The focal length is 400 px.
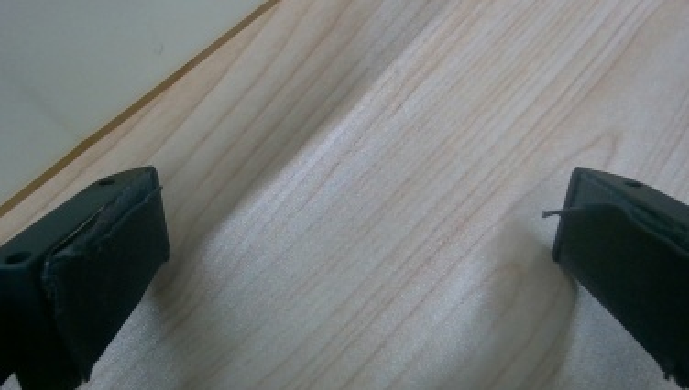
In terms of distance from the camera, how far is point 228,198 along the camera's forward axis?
0.324 feet

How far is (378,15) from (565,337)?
0.331 feet

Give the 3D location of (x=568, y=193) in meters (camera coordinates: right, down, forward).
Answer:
(0.047, 0.000, 0.084)

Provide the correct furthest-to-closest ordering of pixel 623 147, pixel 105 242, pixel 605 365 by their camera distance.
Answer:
pixel 623 147
pixel 605 365
pixel 105 242

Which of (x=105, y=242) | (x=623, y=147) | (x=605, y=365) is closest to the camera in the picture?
(x=105, y=242)

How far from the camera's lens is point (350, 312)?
9.0cm

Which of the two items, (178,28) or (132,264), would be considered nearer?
(132,264)

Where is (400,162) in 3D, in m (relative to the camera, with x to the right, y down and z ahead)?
(0.014, -0.009, 0.104)

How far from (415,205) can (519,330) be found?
3.6 cm

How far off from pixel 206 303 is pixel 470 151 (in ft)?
0.25

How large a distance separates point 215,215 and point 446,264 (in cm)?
5.7

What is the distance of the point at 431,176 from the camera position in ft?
0.34

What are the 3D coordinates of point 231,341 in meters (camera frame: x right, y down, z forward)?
(-0.025, 0.032, 0.087)

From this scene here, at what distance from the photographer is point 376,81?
11.3 centimetres

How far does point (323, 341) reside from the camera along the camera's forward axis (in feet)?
0.29

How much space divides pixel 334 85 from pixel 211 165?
4.1 cm

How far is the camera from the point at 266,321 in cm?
8.9

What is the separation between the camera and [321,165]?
0.10 metres

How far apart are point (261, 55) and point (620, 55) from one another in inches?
4.21

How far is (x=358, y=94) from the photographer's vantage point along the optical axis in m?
0.11

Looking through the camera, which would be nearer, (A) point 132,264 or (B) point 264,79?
(A) point 132,264

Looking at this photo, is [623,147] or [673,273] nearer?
[673,273]

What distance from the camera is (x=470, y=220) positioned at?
0.10 m
